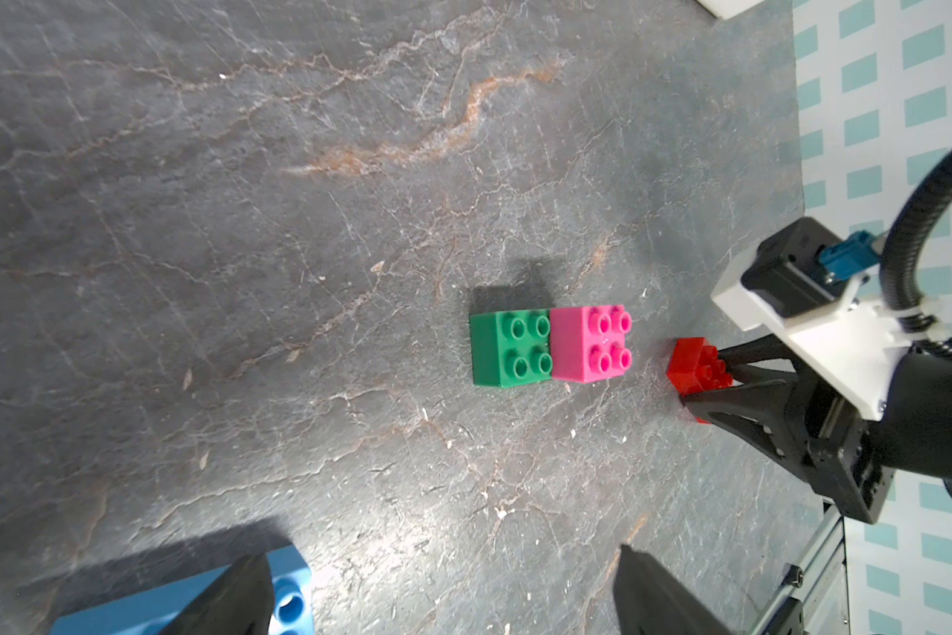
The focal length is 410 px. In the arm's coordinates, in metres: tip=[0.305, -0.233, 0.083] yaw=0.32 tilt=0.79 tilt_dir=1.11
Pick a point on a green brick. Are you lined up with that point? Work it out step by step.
Green brick: at (509, 349)
Going straight down, the gripper lands at: (329, 508)
Gap right in the picture ≈ 0.074 m
Gap up in the picture ≈ 0.058 m
Picture right, in the arm's axes = (cos(yaw), sin(yaw)) = (cos(0.32), sin(0.32)) = (0.949, 0.315)
Picture up, in the arm's axes = (-sin(yaw), cos(yaw)) = (-0.315, 0.949)
Move = gap right × picture right + gap up × picture up = 0.074 × (0.949, 0.315) + 0.058 × (-0.315, 0.949) = (0.052, 0.078) m
Goal = tip + move = (0.305, -0.233) + (0.052, 0.078) = (0.357, -0.155) m
Length of the move = √(0.052² + 0.078²) = 0.094 m
Lined up (within 0.02 m)? 0.094 ≥ 0.02, so no
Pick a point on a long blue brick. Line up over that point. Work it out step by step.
Long blue brick: at (290, 614)
Going straight down, the gripper lands at: (329, 508)
Gap right in the picture ≈ -0.020 m
Gap up in the picture ≈ -0.021 m
Picture right, in the arm's axes = (cos(yaw), sin(yaw)) = (cos(0.32), sin(0.32)) = (0.949, 0.315)
Picture up, in the arm's axes = (-sin(yaw), cos(yaw)) = (-0.315, 0.949)
Move = gap right × picture right + gap up × picture up = -0.020 × (0.949, 0.315) + (-0.021) × (-0.315, 0.949) = (-0.012, -0.026) m
Goal = tip + move = (0.305, -0.233) + (-0.012, -0.026) = (0.293, -0.259) m
Length of the move = √((-0.012)² + (-0.026)²) = 0.029 m
Lined up to begin with (within 0.02 m)? 0.029 ≥ 0.02, so no
